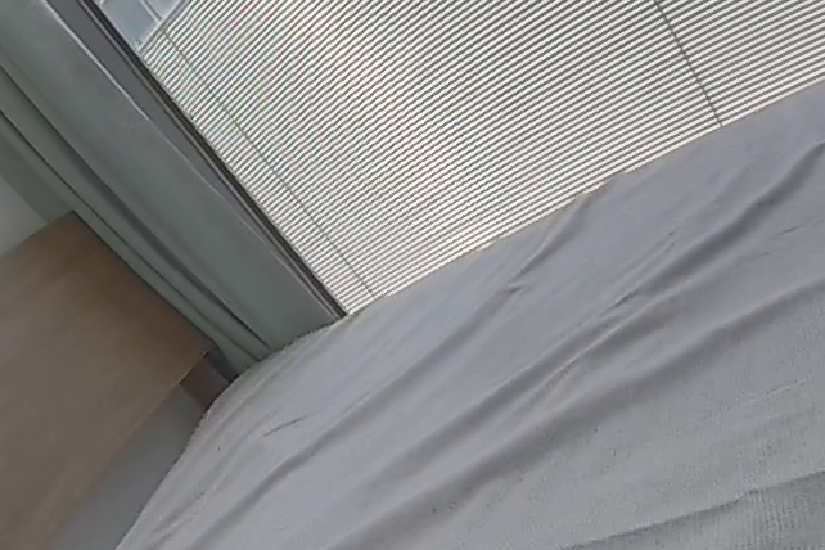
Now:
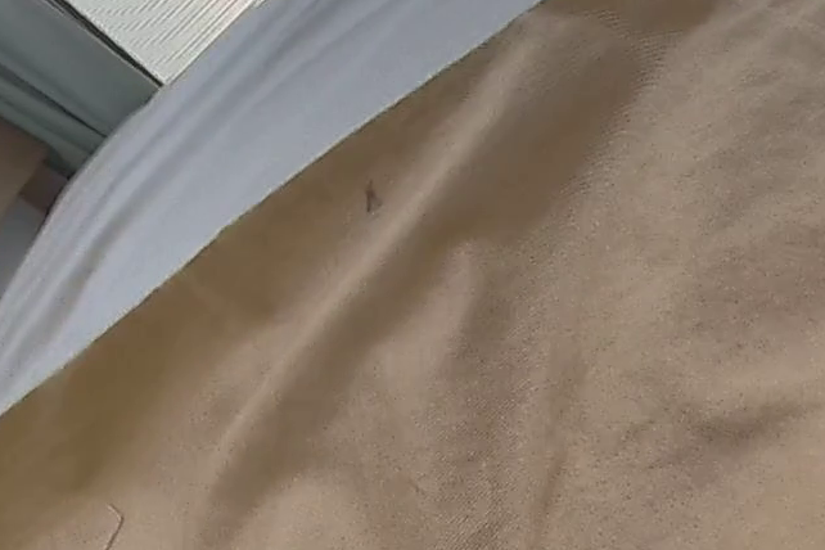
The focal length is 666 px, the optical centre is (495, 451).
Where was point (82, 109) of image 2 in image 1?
[253, 321]
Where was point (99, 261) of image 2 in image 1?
out of view
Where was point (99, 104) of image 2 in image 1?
[271, 321]
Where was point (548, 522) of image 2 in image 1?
out of view
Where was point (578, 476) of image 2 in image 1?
out of view
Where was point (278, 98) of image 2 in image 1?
out of view
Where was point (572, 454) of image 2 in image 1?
out of view
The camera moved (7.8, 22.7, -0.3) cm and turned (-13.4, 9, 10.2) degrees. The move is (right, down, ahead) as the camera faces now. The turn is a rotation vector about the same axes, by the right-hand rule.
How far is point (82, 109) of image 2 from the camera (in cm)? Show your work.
Same point in image 1: (253, 321)
Lens distortion: too large to triangulate
Depth by eye ≈ 102.1 cm
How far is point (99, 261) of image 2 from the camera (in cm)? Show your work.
Same point in image 1: out of view, so can't triangulate
Depth by eye ≈ 50.3 cm
